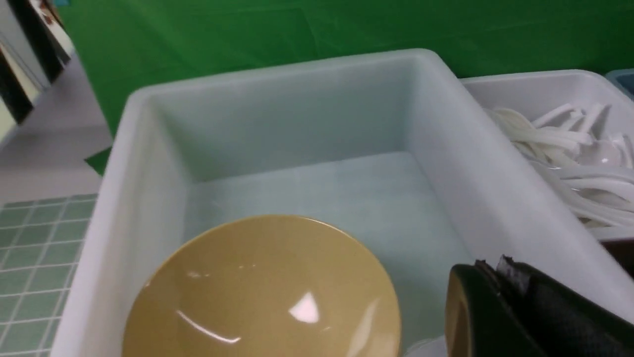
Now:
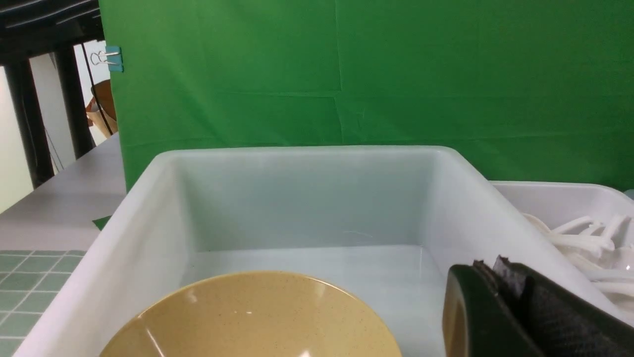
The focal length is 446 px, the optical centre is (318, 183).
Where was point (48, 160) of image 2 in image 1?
[21, 92]
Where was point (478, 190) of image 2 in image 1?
[458, 103]
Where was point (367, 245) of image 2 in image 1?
[354, 156]
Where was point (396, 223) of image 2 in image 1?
[380, 133]
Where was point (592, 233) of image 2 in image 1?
[572, 126]
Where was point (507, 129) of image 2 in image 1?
[489, 23]
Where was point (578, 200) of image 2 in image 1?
[559, 87]
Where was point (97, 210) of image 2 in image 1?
[86, 147]
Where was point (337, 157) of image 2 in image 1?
[314, 77]
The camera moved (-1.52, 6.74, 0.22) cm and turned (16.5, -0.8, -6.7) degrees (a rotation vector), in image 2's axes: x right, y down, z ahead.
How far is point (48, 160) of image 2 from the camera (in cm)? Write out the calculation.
Same point in image 1: (21, 92)
Lens distortion: small
Without the rotation = (21, 92) rotated by (-16.5, 0.8, 6.7) degrees = (42, 189)
Shift in y = 189 − 160 = 29 px
Pixels from centre = 189 − 183 = 6 px
Depth = (focal length × move down − pixels from centre × move ahead) ÷ shift = (446 × 6.74 − 6 × 0.22) ÷ 29 = (3006.04 − 1.32) ÷ 29 = 3004.72 ÷ 29 = 103.6 cm
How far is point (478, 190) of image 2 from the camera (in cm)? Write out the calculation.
Same point in image 1: (458, 103)
Lens distortion: small
Without the rotation = (458, 103) rotated by (-16.5, 0.8, 6.7) degrees = (465, 249)
Shift in y = 249 − 190 = 59 px
Pixels from centre = 249 − 183 = 66 px
Depth = (focal length × move down − pixels from centre × move ahead) ÷ shift = (446 × 6.74 − 66 × 0.22) ÷ 59 = (3006.04 − 14.52) ÷ 59 = 2991.52 ÷ 59 = 50.7 cm
